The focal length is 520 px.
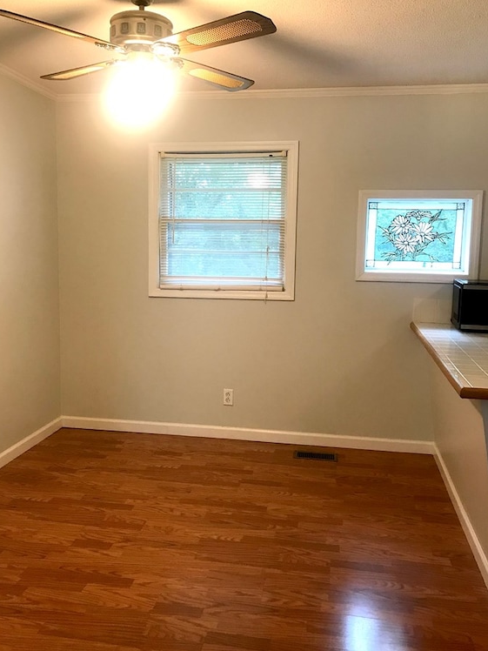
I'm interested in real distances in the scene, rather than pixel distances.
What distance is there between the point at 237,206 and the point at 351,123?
913 mm

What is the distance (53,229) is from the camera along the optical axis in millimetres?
3676

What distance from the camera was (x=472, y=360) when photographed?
242cm

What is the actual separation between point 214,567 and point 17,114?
9.27 ft

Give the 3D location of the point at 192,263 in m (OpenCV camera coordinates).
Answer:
(-0.36, -0.44, 3.68)

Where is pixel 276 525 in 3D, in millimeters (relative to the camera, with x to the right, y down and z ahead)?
(162, 1007, 2672)

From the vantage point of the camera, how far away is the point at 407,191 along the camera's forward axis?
3.36 metres

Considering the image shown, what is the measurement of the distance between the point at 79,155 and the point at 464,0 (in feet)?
8.44

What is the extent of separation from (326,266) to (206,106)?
53.3 inches

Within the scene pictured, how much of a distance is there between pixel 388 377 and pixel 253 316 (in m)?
1.01

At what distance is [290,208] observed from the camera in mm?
3483

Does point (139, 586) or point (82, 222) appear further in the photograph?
point (82, 222)

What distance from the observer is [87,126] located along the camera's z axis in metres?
3.60

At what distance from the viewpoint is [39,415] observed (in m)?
3.66

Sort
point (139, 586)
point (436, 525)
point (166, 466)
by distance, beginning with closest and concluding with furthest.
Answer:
1. point (139, 586)
2. point (436, 525)
3. point (166, 466)

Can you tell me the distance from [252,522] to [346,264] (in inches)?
69.1

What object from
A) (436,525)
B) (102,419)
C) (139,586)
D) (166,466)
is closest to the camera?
(139,586)

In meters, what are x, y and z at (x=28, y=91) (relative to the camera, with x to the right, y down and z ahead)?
(-1.38, -1.49, 3.27)

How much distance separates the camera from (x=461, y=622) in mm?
2037

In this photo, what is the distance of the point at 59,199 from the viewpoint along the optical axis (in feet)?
12.1

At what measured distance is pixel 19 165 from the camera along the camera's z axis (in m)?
3.24

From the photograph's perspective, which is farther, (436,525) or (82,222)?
(82,222)

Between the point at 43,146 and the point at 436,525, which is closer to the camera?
the point at 436,525
